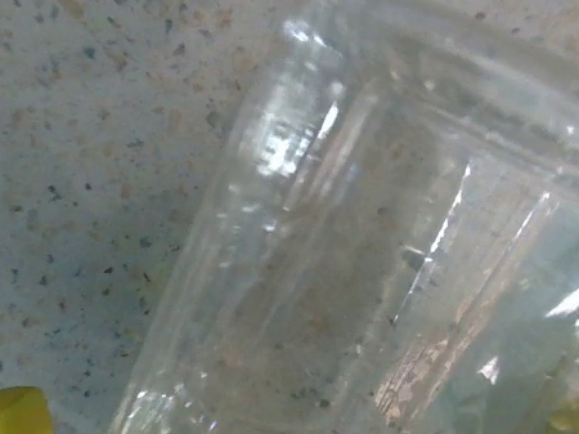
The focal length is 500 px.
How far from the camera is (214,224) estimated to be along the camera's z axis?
4.44 inches

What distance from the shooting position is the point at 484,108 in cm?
10.8

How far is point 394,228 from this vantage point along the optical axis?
0.113 m

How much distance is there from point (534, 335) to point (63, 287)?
11.2 cm

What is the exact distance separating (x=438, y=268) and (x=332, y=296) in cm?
2.5

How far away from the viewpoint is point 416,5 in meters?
0.103

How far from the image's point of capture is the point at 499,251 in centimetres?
11.4

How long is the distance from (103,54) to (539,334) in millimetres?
116

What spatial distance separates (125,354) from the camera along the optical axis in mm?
120

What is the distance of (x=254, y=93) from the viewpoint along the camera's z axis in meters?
0.107

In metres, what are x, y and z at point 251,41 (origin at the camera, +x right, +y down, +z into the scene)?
(-0.008, -0.036, 0.104)

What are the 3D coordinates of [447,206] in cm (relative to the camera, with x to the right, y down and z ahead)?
(3.4, -0.2, 11.2)

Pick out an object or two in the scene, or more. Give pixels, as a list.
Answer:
- clear bottle [363, 283]

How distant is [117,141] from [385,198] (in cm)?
6.0

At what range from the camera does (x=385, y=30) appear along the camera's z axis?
0.104 meters
